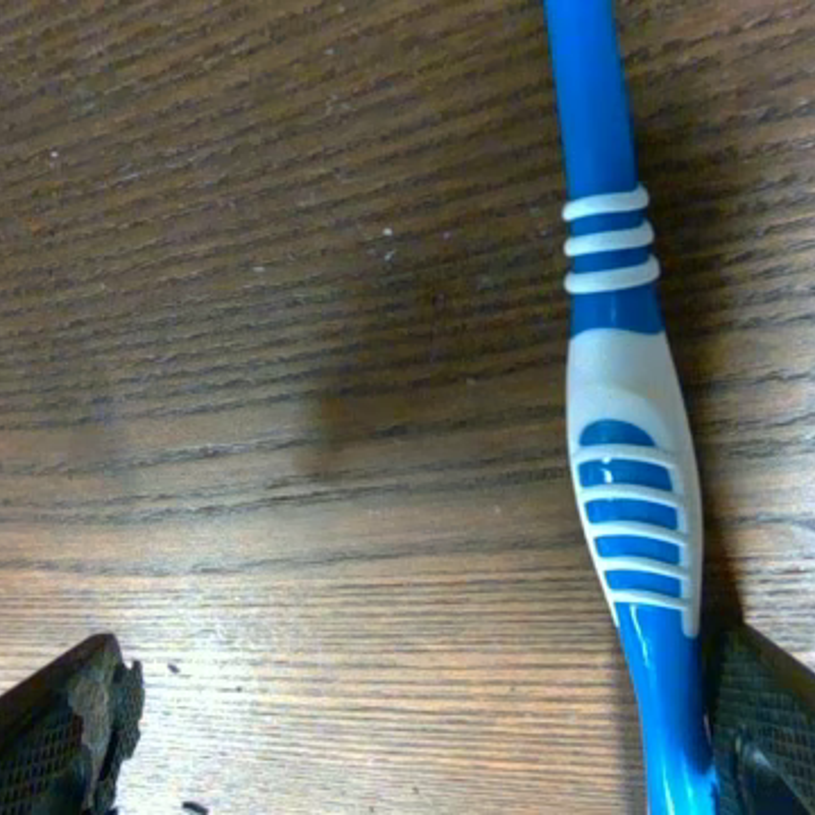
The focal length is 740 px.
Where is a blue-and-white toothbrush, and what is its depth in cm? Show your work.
Position in the image: (632, 456)
Edges: (567, 416), (681, 397)
Size in pixels = √((681 - 567)² + (416 - 397)²) = 116 px
True size ≈ 1.2 cm
Distance = focal length × true size / size in pixels = 740 × 1.2 / 116 = 7.7 cm
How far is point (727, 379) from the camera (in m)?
0.08
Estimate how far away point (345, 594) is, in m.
0.11
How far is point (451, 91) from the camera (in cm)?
7.9
